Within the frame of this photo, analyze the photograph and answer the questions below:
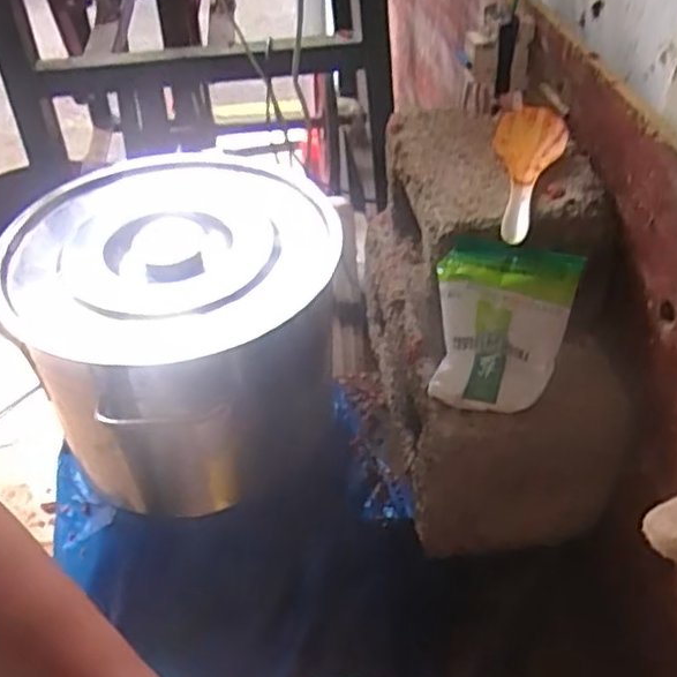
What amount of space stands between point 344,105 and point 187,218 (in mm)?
826

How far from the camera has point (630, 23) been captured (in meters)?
0.703

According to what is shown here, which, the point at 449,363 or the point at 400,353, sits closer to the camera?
the point at 449,363

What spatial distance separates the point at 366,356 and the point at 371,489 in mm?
427

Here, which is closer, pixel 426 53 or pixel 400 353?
pixel 400 353

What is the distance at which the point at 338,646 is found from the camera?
859 millimetres

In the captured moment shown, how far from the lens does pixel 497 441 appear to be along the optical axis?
2.164 feet

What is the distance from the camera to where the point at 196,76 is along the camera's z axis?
41.03 inches

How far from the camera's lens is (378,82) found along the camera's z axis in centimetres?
102.4

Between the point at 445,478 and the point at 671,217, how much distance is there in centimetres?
29.4

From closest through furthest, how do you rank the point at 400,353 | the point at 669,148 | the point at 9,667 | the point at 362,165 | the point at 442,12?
the point at 9,667, the point at 669,148, the point at 400,353, the point at 442,12, the point at 362,165

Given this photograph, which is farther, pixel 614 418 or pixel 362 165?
pixel 362 165

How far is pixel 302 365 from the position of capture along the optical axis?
83.7 cm

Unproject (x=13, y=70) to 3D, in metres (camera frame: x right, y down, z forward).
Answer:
(-0.436, -0.358, 0.995)

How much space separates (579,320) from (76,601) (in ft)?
1.802

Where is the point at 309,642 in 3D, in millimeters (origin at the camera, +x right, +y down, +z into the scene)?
(-33, 351, 845)

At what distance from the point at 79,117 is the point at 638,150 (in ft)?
3.820

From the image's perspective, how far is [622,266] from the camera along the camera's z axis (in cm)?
68.5

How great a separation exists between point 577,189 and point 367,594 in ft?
1.636

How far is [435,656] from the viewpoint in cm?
91.9

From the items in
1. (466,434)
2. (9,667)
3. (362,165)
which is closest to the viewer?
(9,667)

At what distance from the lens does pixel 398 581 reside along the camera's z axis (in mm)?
862

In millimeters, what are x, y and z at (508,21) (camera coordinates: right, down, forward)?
(182, -340, 821)
